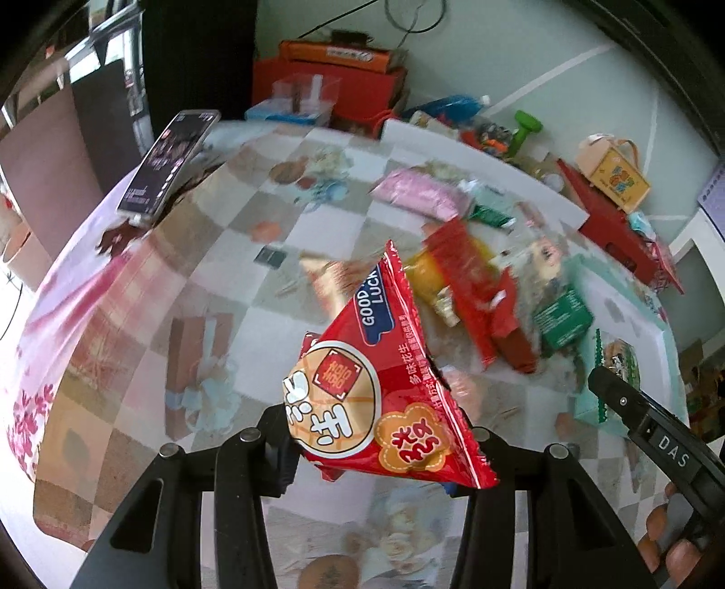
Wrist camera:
### please estimate depth for the phone @ <166, 170>
Answer in cm.
22.9 cm

### How far from the camera would you say the red triangular peanut packet @ <381, 381> is in cm?
7.4 cm

### Find which of the spot at pixel <395, 102> and the spot at pixel <451, 232> lies farther from the camera.
the spot at pixel <395, 102>

### Along the viewing direction, how far away is the spot at pixel <292, 330> in cm?
20.2 cm

### Farther one, the spot at pixel <490, 292> or the spot at pixel <311, 423>?
the spot at pixel <490, 292>

